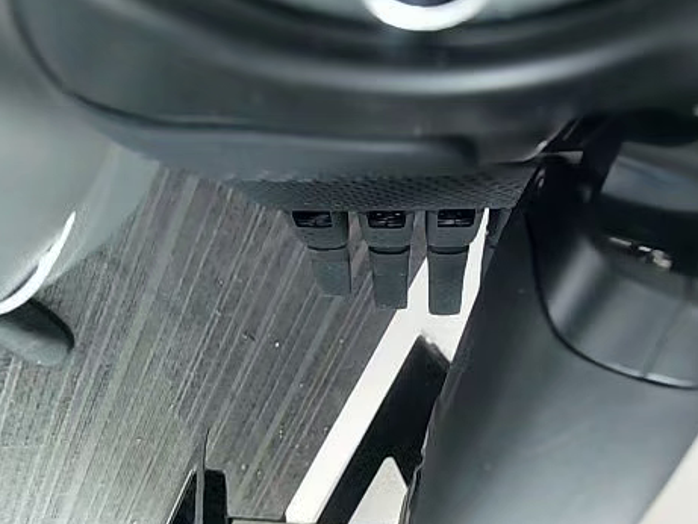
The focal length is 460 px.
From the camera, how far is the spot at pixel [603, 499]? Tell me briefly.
6.3cm or so.
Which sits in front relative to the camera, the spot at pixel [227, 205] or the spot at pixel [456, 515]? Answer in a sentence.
The closer one is the spot at pixel [456, 515].
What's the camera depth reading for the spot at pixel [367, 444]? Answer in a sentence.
The camera is 61.9cm from the spot at pixel [367, 444].
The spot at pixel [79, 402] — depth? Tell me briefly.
69.7cm from the camera.
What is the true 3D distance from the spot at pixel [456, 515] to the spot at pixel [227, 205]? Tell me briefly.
Close to 59.8cm.
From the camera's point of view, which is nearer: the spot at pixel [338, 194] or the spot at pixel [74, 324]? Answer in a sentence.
Pretty sure it's the spot at pixel [338, 194].
